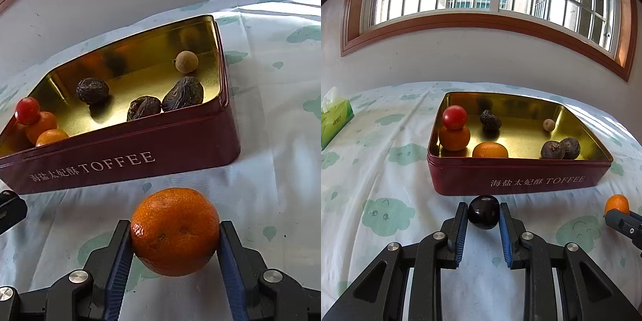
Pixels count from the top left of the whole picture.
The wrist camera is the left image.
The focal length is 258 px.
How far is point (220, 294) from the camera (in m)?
0.117
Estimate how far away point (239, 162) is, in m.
0.167
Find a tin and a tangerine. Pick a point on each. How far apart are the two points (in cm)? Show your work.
Tin: at (135, 162), depth ≈ 17.5 cm
Tangerine: at (175, 231), depth ≈ 10.2 cm
Gap in the image plane ≈ 3.9 cm
Depth gap = 17.5 - 10.2 = 7.3 cm
Distance = √(gap in the image plane² + depth gap²) = √(3.9² + 7.3²) = 8.3 cm
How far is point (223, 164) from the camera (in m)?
0.169
